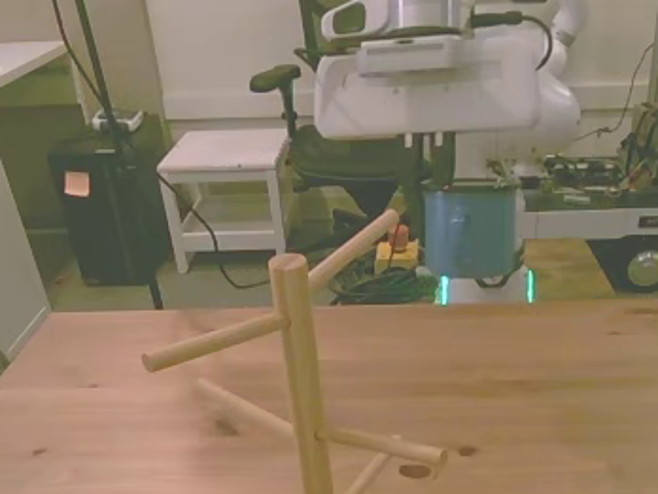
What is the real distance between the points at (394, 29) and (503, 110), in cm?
11.4
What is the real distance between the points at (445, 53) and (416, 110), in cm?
5.1
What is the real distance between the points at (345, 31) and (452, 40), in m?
0.092
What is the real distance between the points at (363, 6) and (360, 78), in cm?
5.8
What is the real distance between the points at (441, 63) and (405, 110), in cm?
4.9
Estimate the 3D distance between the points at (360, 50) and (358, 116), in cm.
5.4
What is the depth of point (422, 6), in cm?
60.1
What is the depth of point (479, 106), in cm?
62.4
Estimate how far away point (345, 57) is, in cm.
64.6
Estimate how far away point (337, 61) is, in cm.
65.0
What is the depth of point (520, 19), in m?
0.618
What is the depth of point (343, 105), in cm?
65.6
